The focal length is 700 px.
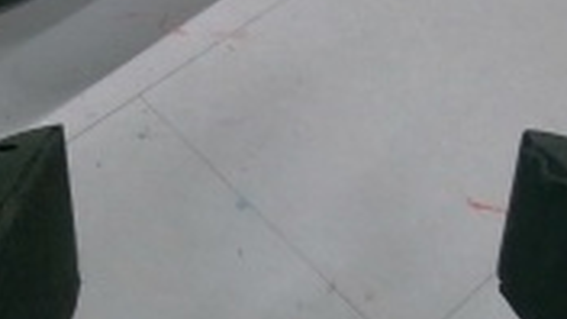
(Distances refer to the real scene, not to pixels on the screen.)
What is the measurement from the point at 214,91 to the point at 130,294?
5.9cm

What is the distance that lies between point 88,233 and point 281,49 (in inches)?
2.79

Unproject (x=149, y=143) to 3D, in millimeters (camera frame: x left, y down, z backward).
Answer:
(33, -4, -173)

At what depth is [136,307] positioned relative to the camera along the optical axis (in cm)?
14.9

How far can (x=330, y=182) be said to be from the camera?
16.7cm

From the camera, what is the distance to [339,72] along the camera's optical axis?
0.186 m

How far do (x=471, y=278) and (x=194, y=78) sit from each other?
8.6 centimetres

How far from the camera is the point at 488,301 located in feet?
0.493

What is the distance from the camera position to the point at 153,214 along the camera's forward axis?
0.531 feet

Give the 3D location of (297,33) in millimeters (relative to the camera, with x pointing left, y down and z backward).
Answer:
(-3, -33, -194)

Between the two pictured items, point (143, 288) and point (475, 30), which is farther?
point (475, 30)

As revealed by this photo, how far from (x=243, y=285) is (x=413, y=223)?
4.2 centimetres

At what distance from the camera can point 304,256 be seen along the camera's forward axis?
0.512ft

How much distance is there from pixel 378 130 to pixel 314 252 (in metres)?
0.037

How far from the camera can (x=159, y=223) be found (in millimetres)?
160

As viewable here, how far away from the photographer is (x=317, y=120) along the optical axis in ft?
0.581

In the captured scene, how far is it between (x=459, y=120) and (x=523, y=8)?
44 mm

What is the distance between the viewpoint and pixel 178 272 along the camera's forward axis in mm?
154

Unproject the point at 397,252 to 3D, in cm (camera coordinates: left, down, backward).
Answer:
(-2.5, 2.1, -15.7)

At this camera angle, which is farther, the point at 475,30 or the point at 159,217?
the point at 475,30
